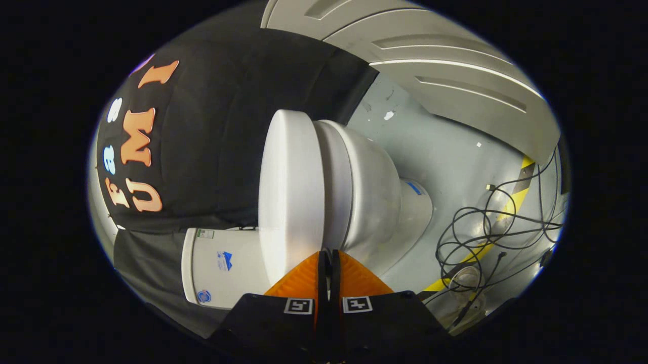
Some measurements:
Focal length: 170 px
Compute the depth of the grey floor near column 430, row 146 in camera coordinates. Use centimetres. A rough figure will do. 47 centimetres
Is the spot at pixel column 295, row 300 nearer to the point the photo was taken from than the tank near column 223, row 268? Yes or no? yes
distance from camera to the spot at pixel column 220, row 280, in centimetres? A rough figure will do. 35 centimetres
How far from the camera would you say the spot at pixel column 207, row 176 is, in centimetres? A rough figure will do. 86 centimetres
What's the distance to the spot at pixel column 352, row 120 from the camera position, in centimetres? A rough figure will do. 84 centimetres
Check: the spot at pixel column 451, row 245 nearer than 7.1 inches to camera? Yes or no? no
